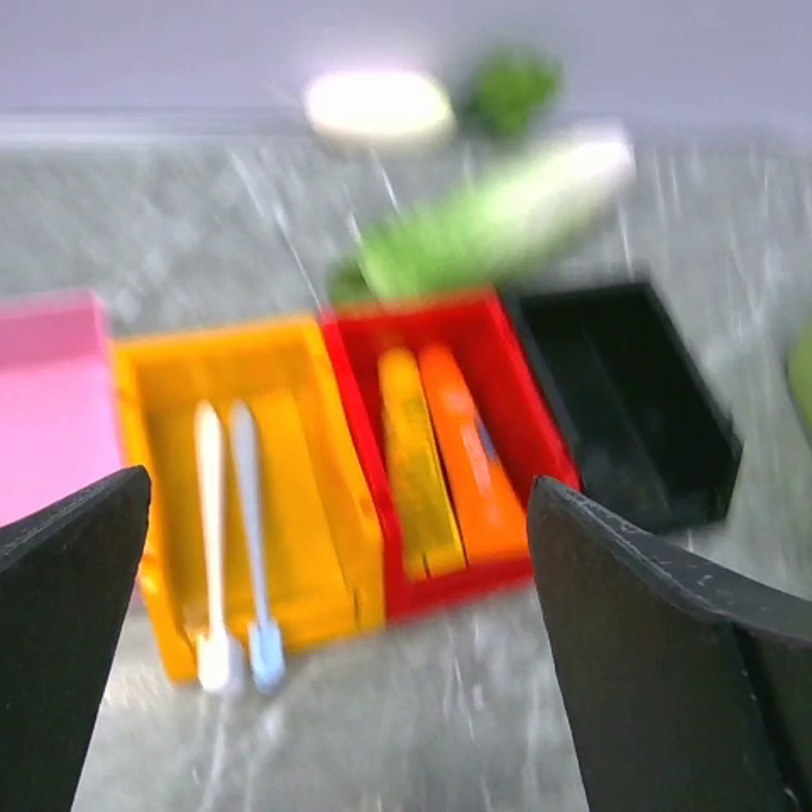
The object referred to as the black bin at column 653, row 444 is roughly 0.17 m long.
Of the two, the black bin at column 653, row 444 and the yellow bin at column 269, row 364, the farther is the black bin.
